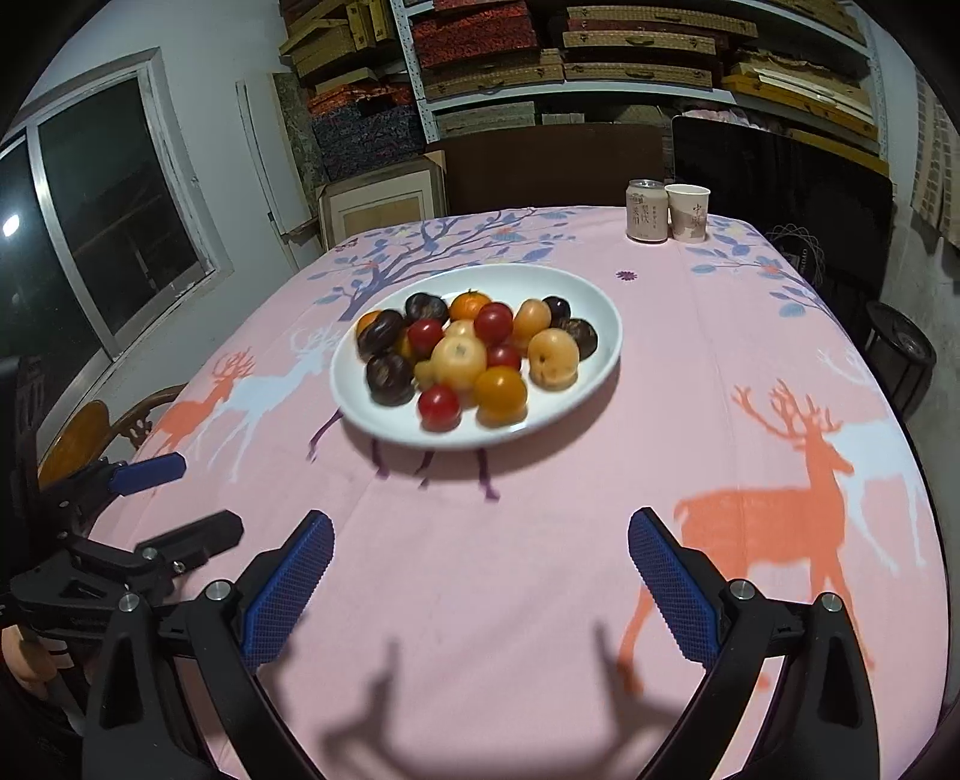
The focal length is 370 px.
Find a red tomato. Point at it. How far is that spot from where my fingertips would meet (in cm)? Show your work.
Where the fingertips would meet: pixel (486, 511), depth: about 12.9 cm
Red tomato: pixel (495, 320), depth: about 29.0 cm
Ahead = object depth - fingertip depth = 29.0 - 12.9 = 16.1 cm
Right of the fingertips: about 0.9 cm
Down from the fingertips: about -10.7 cm
Total distance = sqrt(ahead^2 + right^2 + down^2) = sqrt(16.1^2 + 0.9^2 + (-10.7)^2) = 19.4 cm
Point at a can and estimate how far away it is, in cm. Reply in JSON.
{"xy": [645, 193], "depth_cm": 42.3}
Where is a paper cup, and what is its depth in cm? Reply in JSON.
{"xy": [688, 198], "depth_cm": 40.7}
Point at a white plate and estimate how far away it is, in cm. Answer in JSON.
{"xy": [508, 282], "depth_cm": 39.3}
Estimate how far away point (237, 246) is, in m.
1.165
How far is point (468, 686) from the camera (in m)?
0.151
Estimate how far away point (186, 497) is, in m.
0.271
